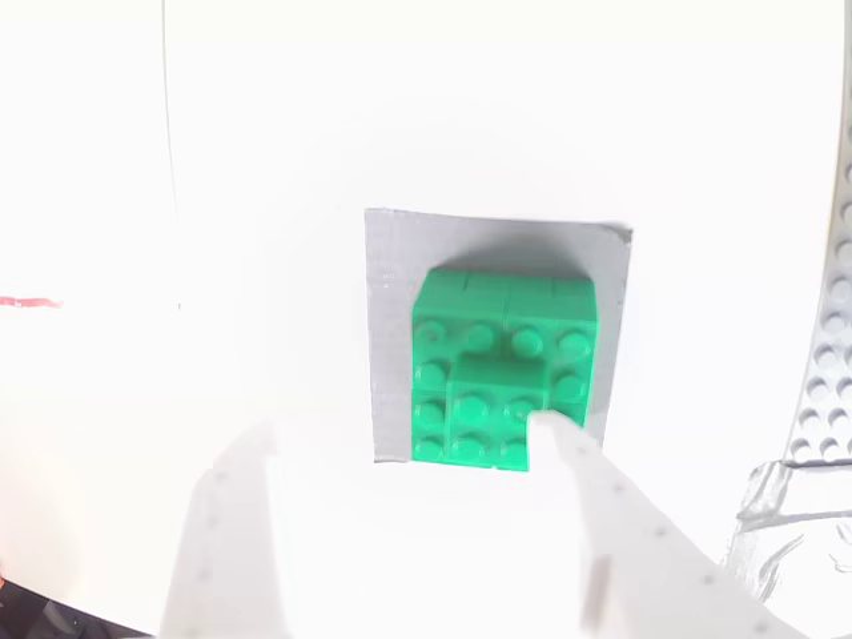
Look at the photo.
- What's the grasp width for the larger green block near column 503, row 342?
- Just about 3.1 centimetres.
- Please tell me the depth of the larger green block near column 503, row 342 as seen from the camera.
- The camera is 12.3 centimetres from the larger green block near column 503, row 342.
